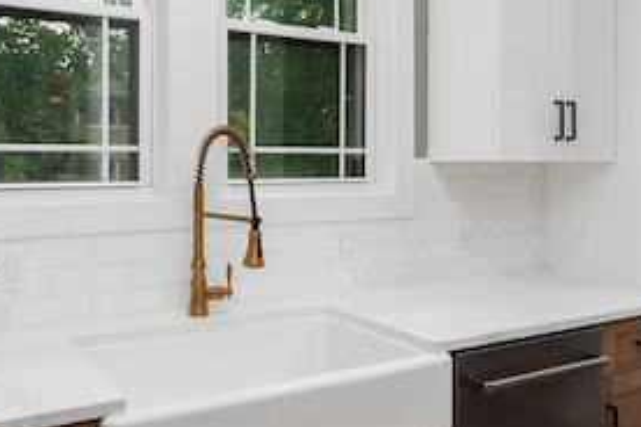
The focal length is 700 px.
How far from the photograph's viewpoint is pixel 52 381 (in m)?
1.48

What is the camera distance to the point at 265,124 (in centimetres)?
245

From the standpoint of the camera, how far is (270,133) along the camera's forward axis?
2.47 metres

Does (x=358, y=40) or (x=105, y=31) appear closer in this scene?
(x=105, y=31)

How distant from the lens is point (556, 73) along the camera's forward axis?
2.63m

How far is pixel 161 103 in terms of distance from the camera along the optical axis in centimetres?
214

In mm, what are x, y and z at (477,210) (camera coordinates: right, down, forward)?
(631, -19, 2918)

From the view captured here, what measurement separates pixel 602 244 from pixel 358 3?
4.51 feet

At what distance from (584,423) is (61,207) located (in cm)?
169

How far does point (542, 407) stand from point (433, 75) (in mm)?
1277

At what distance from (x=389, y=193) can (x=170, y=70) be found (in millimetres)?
959

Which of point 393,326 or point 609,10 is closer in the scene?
point 393,326

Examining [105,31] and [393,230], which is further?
[393,230]

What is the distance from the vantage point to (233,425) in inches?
58.0

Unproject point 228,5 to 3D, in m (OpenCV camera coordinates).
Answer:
(-0.32, -0.72, 2.37)

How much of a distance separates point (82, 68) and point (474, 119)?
137cm

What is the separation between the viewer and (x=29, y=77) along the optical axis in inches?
78.1

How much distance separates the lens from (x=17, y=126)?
77.3 inches

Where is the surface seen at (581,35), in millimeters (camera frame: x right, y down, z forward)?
(975, -675, 2704)

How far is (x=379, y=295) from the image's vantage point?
2508mm

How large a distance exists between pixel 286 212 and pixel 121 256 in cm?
59
